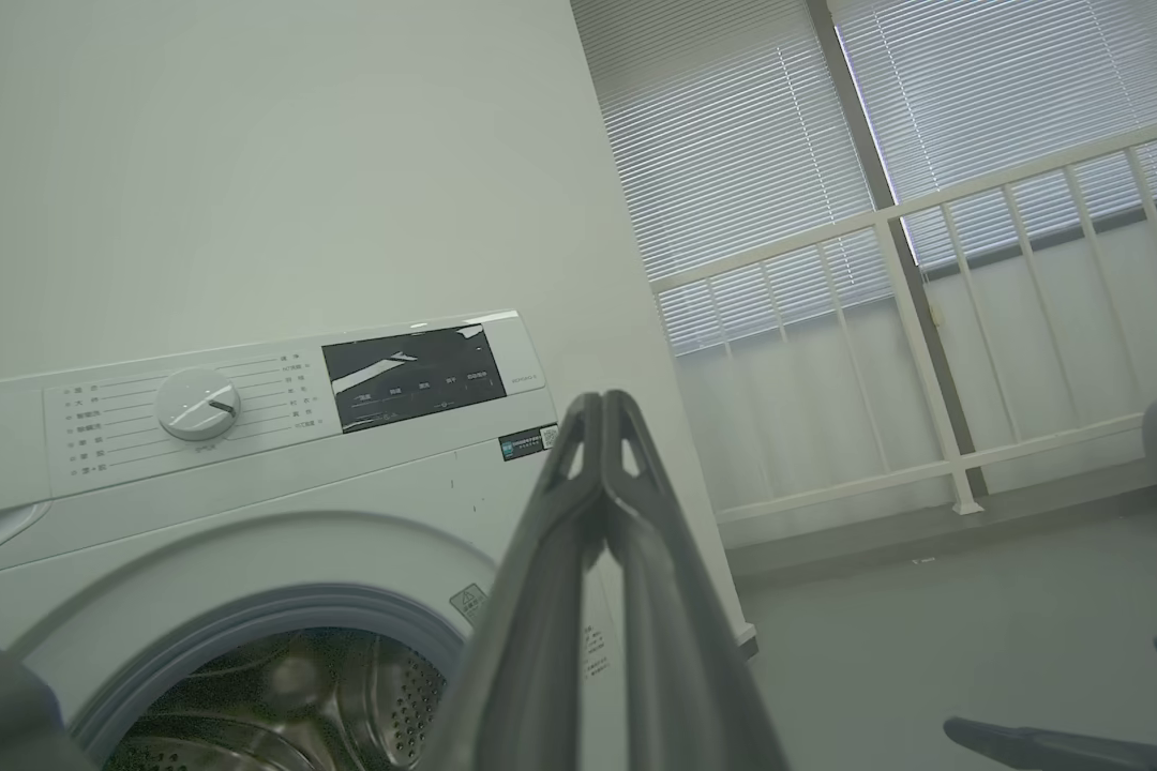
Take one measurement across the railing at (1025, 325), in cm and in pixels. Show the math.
True size ≈ 89.9 cm
Opposite edges: (980, 177), (1062, 445)
Size in the image = √((1062 − 980)² + (445 − 177)²) = 280 px
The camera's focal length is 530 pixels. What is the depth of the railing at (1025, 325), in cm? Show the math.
Distance = focal length × true size ÷ size in the image = 530 × 89.9 ÷ 280 = 170.2 cm
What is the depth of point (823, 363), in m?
1.853
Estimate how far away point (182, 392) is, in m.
0.396
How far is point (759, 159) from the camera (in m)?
1.852
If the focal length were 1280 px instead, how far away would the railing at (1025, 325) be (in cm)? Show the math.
Distance = focal length × true size ÷ size in the image = 1280 × 89.9 ÷ 280 = 411.0 cm
